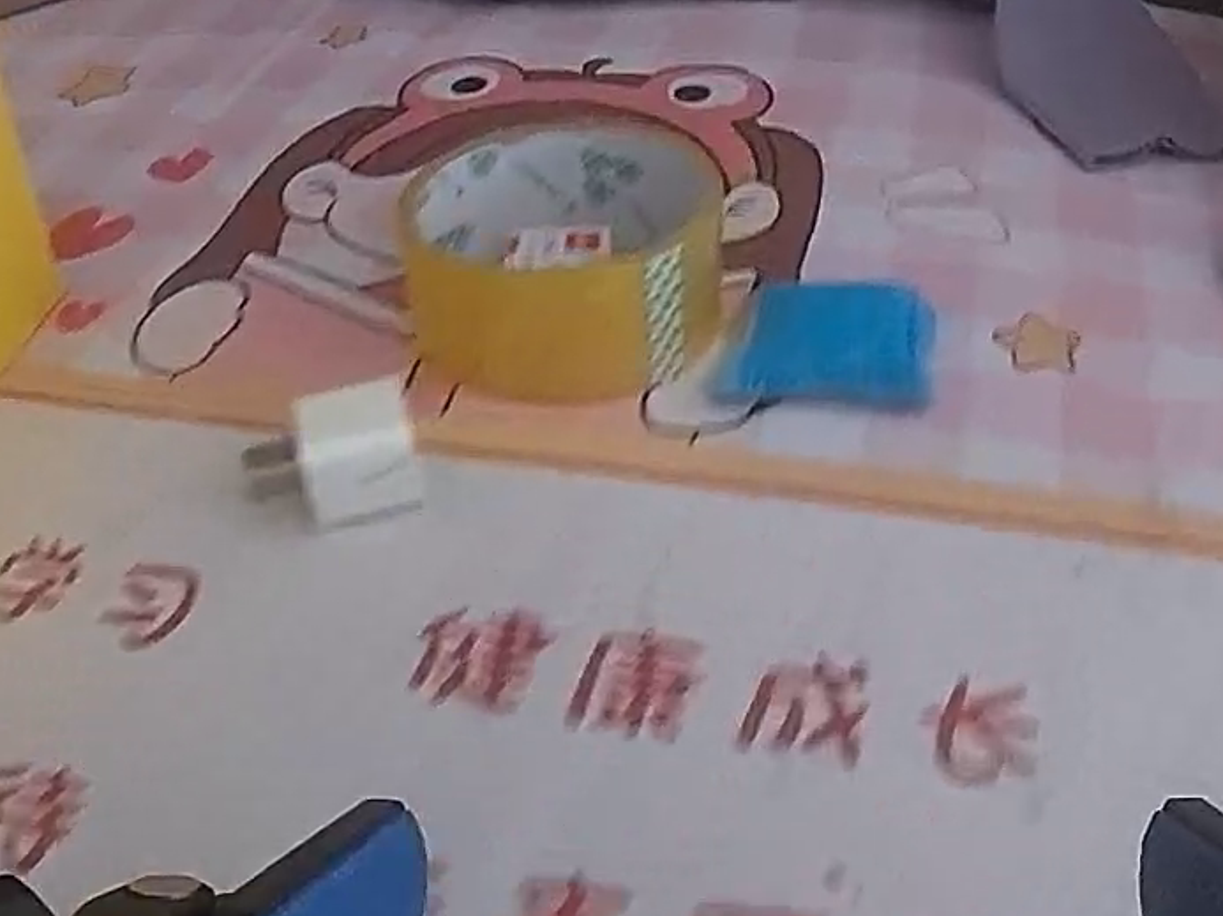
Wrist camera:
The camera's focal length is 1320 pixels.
Query: Can you tell me if the white charger plug is right or left of the yellow tape roll in this shot?
A. right
B. left
Result: B.
Query: Image-space vertical direction of the yellow tape roll relative to the white charger plug: up or down?
A. down
B. up
Result: B.
Query: Does the white charger plug measure narrower than 0.55 inches?
A. Yes
B. No
Result: B.
